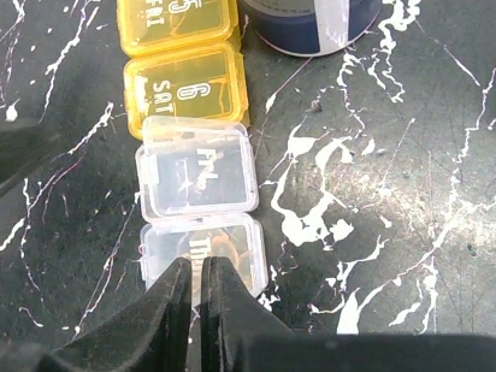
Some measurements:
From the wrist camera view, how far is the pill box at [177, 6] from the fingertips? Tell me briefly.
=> 3.4 inches from the fingertips.
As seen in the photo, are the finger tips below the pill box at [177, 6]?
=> Yes.
